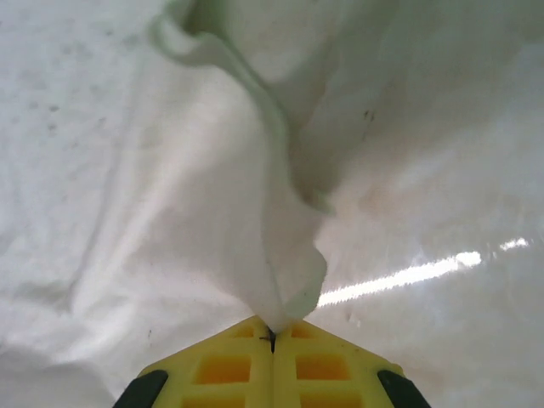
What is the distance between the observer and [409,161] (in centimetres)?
11.1

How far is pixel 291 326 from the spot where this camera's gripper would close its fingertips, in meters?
0.01

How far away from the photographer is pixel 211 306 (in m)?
0.19

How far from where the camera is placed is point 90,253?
206 millimetres

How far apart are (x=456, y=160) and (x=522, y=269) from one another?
0.145 feet

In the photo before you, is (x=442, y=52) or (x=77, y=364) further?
(x=77, y=364)

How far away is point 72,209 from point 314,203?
0.15 m

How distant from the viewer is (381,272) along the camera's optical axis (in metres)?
0.13

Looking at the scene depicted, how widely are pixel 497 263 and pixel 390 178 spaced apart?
46mm

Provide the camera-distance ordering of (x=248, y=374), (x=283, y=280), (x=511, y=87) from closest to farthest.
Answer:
(x=248, y=374)
(x=511, y=87)
(x=283, y=280)

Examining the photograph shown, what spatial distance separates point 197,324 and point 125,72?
5.51 inches

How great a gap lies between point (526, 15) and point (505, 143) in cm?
3.3

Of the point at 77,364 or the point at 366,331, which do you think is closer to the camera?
the point at 366,331

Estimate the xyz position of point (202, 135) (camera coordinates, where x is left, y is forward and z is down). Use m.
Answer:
(0.028, 0.137, -0.030)

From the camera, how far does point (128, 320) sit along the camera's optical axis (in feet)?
0.74

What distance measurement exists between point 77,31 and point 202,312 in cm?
15.0

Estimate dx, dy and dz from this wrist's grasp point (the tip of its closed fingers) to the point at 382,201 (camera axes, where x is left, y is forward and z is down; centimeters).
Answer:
(-3.9, 2.6, -3.8)

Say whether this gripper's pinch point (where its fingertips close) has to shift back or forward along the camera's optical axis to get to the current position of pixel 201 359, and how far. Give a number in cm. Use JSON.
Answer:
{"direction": "back", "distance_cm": 2.5}

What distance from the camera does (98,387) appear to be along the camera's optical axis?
29.6 cm

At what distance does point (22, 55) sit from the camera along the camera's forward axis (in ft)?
0.53

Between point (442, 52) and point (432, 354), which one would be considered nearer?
point (442, 52)

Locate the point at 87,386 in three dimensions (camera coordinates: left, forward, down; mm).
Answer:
(169, 304, 164)

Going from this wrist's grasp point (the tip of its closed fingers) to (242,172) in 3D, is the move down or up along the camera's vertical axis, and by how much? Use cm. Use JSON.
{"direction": "up", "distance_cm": 5.0}

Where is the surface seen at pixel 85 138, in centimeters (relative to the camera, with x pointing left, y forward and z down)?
(9.3, 16.6, -3.5)

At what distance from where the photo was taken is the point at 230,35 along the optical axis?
116mm

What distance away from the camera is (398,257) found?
4.98 inches

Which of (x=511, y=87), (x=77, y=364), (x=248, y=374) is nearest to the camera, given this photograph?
(x=248, y=374)
